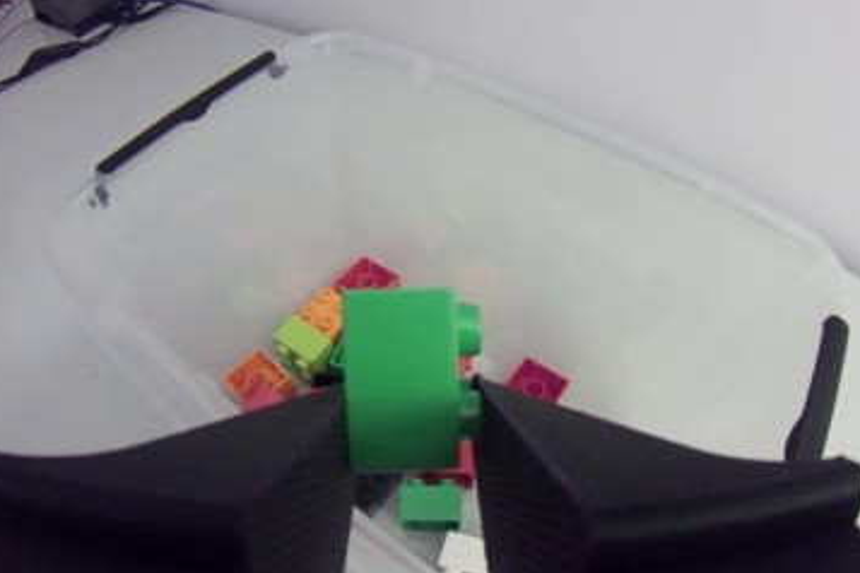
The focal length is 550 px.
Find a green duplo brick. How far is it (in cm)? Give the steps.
Position in the image: (401, 379)
Edges: (405, 287), (405, 473)
Apparent size = 473 - 287 = 186 px
Actual size ≈ 3.3 cm
Distance from the camera = focal length × actual size / apparent size = 550 × 3.3 / 186 = 9.8 cm
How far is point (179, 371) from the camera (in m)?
0.152
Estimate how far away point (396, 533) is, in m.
0.270
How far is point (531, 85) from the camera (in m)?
0.506
